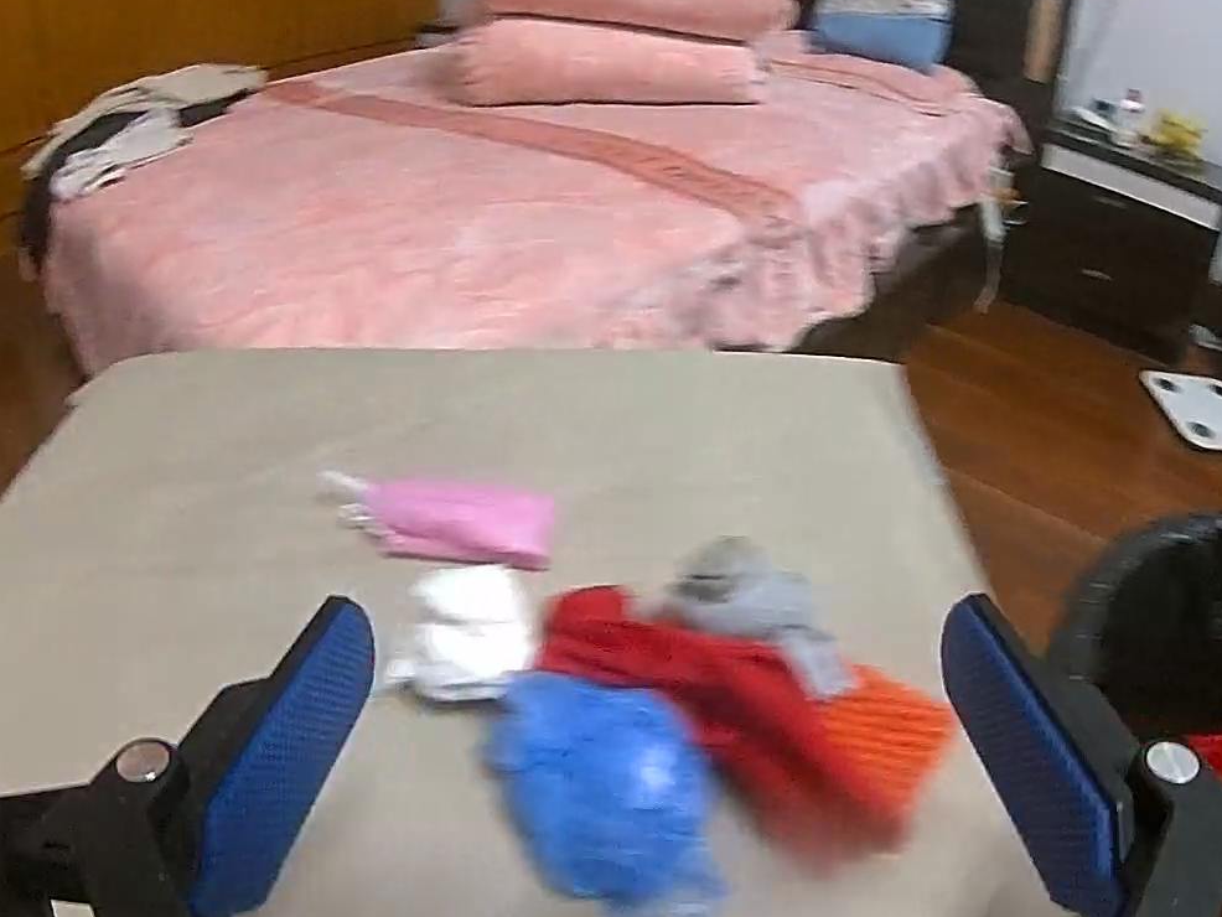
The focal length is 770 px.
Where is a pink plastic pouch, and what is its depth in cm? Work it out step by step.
Position in the image: (469, 519)
Endpoints: (432, 560), (441, 483)
Size in pixels = √((441 − 432)² + (560 − 483)²) = 78 px
Actual size ≈ 3.7 cm
Distance from the camera = focal length × actual size / size in pixels = 770 × 3.7 / 78 = 36.5 cm
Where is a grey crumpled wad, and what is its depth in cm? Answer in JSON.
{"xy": [754, 595], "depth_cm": 27.9}
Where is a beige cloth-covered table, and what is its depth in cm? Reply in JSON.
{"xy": [184, 533], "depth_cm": 34.8}
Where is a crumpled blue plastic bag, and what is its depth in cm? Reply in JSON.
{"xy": [610, 789], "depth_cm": 22.2}
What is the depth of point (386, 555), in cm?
34.9
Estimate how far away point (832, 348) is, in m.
1.18
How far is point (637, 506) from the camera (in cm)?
39.0
